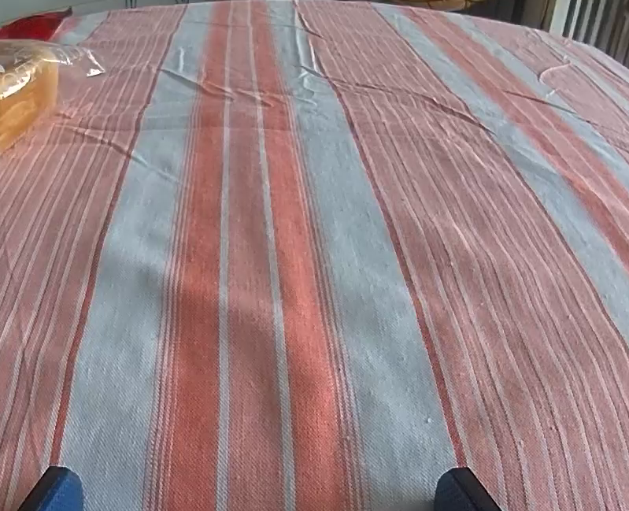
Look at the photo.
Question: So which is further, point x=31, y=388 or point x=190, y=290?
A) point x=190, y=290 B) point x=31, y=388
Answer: A) point x=190, y=290

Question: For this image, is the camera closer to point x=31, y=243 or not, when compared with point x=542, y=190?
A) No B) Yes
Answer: B) Yes

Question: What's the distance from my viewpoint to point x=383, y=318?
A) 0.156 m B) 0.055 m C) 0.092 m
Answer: A) 0.156 m

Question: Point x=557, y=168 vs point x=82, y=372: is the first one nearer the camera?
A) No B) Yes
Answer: A) No

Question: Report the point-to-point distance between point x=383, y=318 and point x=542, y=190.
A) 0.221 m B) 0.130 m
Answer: B) 0.130 m

